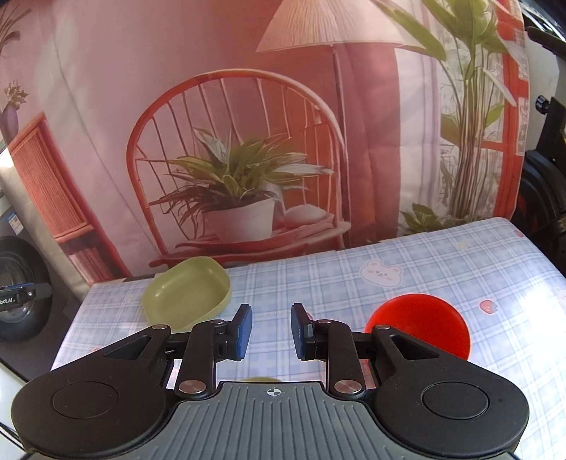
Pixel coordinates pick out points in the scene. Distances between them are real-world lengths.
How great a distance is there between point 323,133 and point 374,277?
0.252 metres

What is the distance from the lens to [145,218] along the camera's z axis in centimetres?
51.8

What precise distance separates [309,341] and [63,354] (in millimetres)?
534

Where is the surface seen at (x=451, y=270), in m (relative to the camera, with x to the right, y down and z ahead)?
(0.279, 0.037, 0.339)

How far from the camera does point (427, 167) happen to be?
1.489 ft

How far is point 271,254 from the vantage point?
573mm

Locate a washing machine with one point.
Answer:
(18,294)

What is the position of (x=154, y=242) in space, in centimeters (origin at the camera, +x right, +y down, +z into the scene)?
(-26.5, -1.0, 56.2)

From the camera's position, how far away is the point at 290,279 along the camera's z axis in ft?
1.371

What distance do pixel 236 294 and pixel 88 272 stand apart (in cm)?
48.8

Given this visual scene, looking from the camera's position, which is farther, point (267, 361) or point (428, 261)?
point (428, 261)

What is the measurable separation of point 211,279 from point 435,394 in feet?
1.367

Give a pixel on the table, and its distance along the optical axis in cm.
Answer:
[423,262], 36.9 cm

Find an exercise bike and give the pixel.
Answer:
(541, 177)

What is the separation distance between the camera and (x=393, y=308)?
26.8cm

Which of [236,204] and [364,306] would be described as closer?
[364,306]

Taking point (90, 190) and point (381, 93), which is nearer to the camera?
point (381, 93)

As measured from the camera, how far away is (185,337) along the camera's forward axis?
8.7 centimetres

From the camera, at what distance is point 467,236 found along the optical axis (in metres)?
0.382

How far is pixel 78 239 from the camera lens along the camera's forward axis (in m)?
0.534
